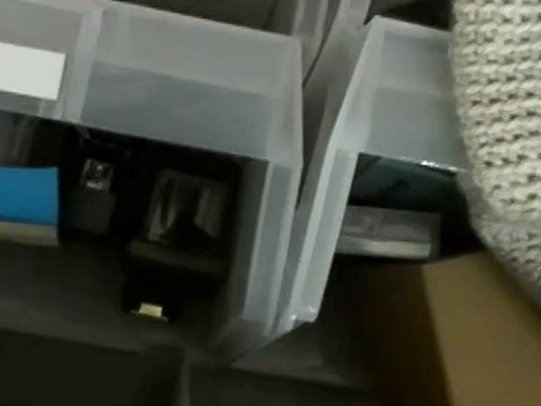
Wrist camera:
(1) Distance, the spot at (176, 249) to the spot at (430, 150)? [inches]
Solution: 6.4 inches
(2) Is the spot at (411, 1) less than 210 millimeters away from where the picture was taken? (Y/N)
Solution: N
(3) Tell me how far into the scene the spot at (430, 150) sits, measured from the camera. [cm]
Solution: 32.3 centimeters
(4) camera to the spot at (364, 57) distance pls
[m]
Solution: 0.324 meters
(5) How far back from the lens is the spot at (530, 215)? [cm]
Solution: 31.8 centimeters
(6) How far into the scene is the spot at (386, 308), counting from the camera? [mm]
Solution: 490 millimeters
